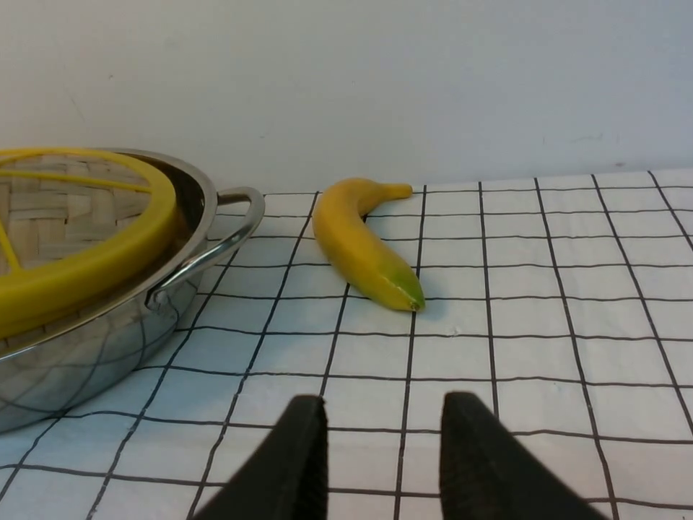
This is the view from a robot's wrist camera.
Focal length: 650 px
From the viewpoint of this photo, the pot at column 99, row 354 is 341 mm away.
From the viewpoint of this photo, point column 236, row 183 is 586 mm away.
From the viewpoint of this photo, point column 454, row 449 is 101 mm away.
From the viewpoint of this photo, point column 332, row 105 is 534 mm away.
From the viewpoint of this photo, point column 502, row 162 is 551 mm away.
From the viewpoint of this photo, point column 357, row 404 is 334 mm away.
